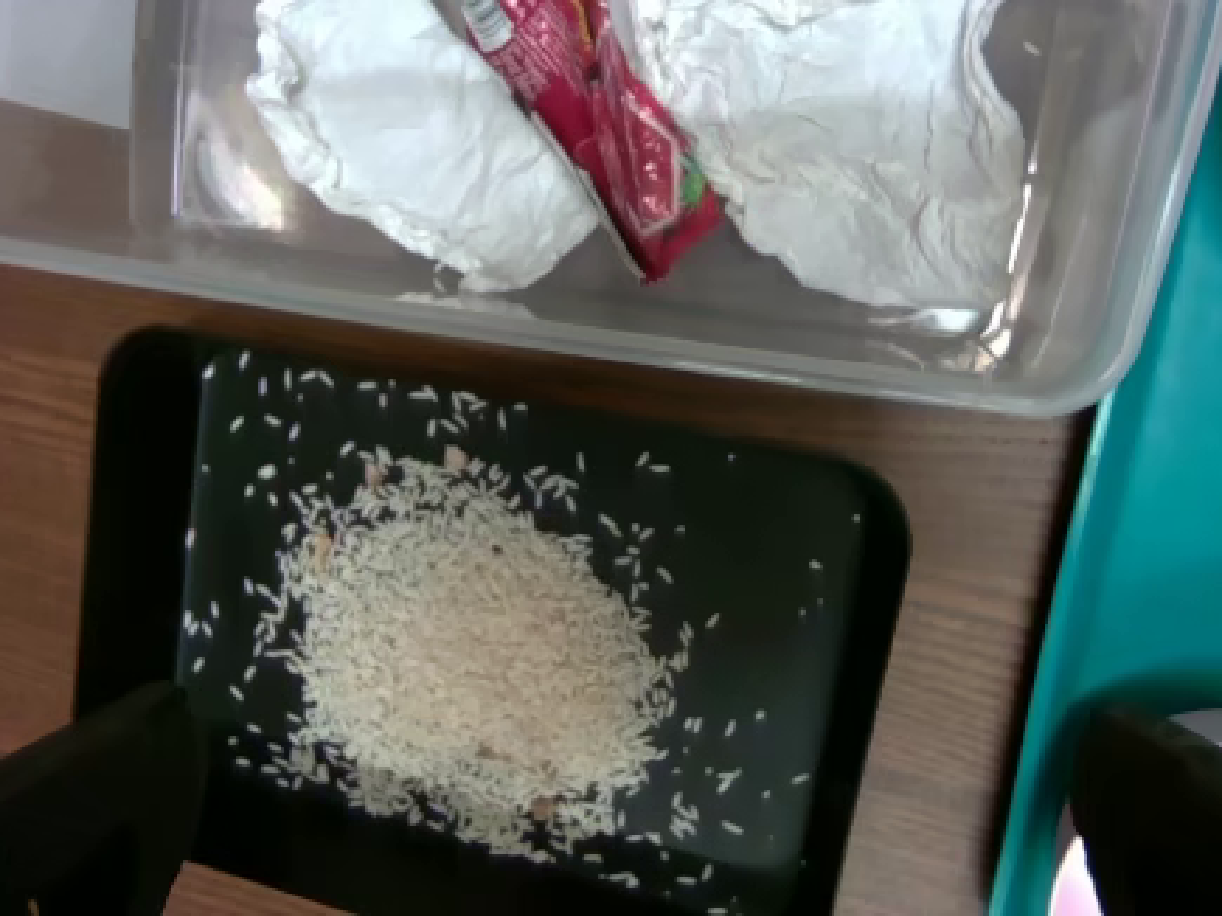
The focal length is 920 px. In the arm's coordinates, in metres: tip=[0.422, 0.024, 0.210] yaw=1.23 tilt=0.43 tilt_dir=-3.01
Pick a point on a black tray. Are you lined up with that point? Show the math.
Black tray: at (773, 509)
Going straight down, the gripper lands at: (767, 467)
Error right in the picture ~ 0.002 m
Error up in the picture ~ -0.014 m
Picture right, in the arm's axes = (cos(yaw), sin(yaw)) = (cos(1.23), sin(1.23)) = (0.334, 0.942)
Picture up, in the arm's axes = (-sin(yaw), cos(yaw)) = (-0.942, 0.334)
Move = error right * picture right + error up * picture up = 0.002 * (0.334, 0.942) + (-0.014) * (-0.942, 0.334) = (0.014, -0.003) m
Target = tip + move = (0.422, 0.024) + (0.014, -0.003) = (0.436, 0.021) m
Distance to move = sqrt(0.014**2 + (-0.003)**2) = 0.014 m
Lined up (within 0.02 m)? 0.014 < 0.02, so yes
